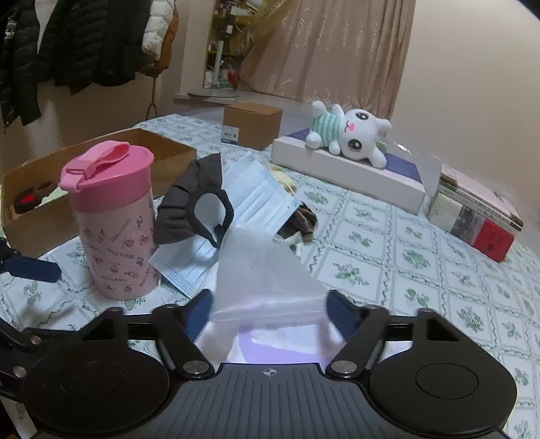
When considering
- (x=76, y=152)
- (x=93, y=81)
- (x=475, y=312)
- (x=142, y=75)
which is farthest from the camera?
(x=142, y=75)

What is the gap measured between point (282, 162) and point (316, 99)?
1.70m

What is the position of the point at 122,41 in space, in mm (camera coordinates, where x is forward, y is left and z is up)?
(717, 633, 832)

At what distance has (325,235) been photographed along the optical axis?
374 mm

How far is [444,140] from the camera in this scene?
104.5cm

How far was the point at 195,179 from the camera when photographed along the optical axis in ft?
0.80

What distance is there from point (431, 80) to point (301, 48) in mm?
1260

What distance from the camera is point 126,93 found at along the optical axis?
129.1cm

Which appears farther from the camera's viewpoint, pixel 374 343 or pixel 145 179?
pixel 145 179

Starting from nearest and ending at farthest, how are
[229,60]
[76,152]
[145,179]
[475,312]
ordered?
[145,179] < [475,312] < [76,152] < [229,60]

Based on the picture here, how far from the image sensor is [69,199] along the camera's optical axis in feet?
0.54

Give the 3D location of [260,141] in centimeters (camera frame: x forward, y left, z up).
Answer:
(63.3, 2.3, 24.0)

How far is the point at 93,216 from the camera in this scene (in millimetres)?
171

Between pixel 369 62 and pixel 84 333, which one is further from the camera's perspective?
pixel 369 62

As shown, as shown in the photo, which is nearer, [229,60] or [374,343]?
[374,343]

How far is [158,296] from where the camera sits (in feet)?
0.79

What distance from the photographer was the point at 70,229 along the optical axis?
0.27 meters

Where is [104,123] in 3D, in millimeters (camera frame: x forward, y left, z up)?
(1285, 1074, 718)

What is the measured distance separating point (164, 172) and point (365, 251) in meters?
0.33

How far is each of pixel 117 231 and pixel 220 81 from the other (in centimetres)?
201.9

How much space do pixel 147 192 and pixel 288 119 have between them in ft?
3.30

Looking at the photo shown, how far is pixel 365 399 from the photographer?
4.4 centimetres

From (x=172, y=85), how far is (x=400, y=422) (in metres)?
2.04
